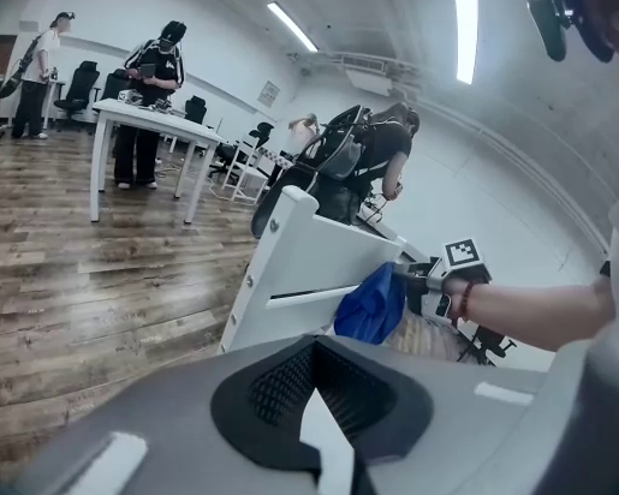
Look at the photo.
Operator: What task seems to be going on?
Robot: Someone seems to be using hand-held gripper devices to handle a blue, fabric-like item, though the exact goal isn't clear.
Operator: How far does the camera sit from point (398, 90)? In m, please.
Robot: 2.42 m.
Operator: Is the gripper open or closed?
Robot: The gripper looks partly open, with a gap between its dark textured jaws.
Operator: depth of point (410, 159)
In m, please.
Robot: 2.76 m.
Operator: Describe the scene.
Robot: This is a tilted wide-angle view of a room with a wood-look floor, white walls and bright strip lights. Several people stand around, one of them by a white table and another wearing a backpack, with black office chairs behind. Close to the camera are a white piece of furniture, a blue item and an arm beside a device with a black-and-white square marker.
